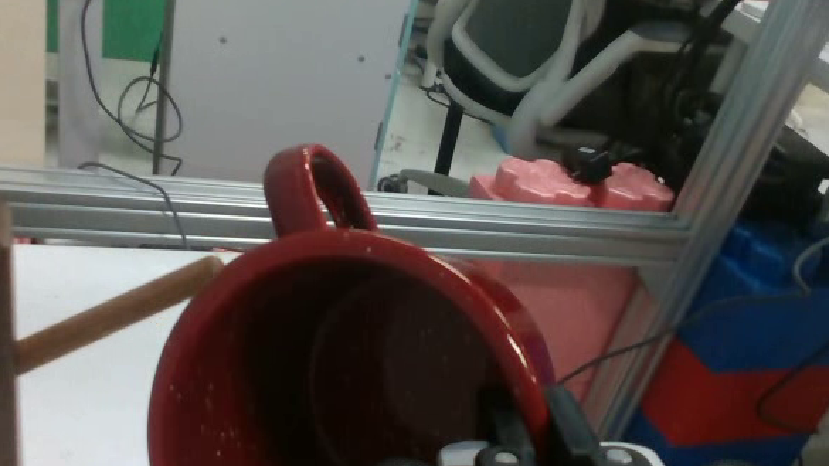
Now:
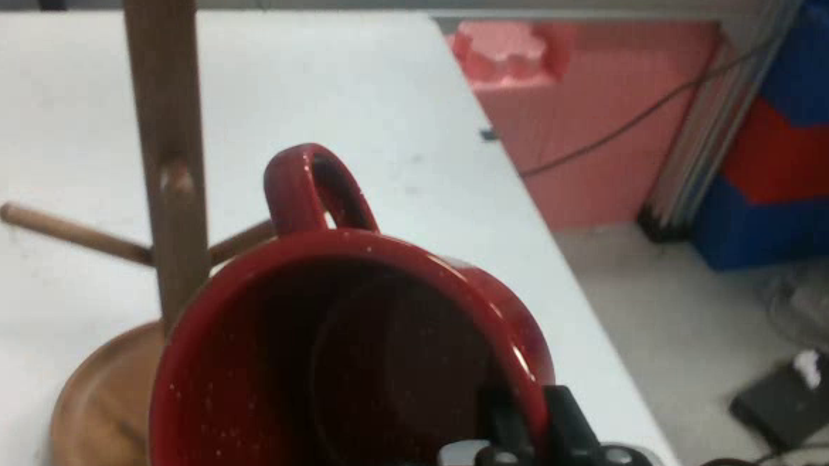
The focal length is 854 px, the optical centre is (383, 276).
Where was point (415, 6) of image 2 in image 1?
hidden
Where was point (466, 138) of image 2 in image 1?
hidden
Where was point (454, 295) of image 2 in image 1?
moved
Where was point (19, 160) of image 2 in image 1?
out of view
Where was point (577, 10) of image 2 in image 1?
[500, 250]
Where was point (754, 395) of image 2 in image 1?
out of view
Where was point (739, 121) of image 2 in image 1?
[657, 359]
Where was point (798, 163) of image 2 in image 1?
[716, 407]
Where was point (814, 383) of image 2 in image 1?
out of view
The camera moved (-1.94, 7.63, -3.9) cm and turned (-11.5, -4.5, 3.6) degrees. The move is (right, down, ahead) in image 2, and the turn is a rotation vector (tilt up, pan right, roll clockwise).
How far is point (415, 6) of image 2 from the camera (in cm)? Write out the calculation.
Same point in image 1: hidden, so can't triangulate
Estimated depth ~ 103.1 cm
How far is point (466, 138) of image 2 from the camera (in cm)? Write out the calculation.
Same point in image 1: hidden, so can't triangulate
Estimated depth ~ 70.8 cm
